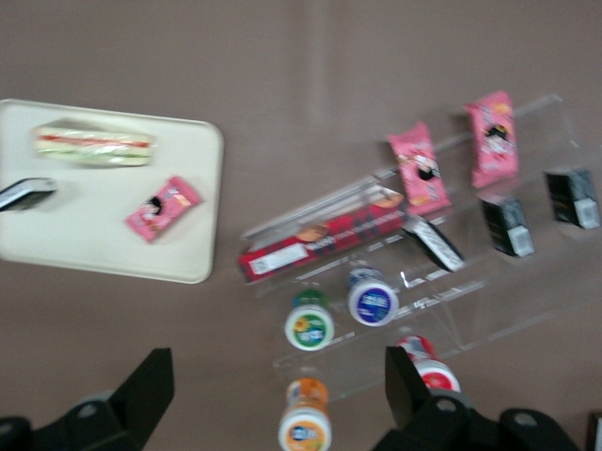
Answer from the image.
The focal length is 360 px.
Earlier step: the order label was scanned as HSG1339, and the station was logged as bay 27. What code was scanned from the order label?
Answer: The order label was scanned as HSG1339.
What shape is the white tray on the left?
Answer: It is a rectangle with rounded corners.
Check whether the distance from the camera to the sandwich at x=95, y=145 is below 0.3 m. Return a boolean.
Answer: false
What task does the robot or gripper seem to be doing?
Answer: Sorting packaged snacks and bottles
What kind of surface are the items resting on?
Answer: They are on a plain, brownish-grey surface.
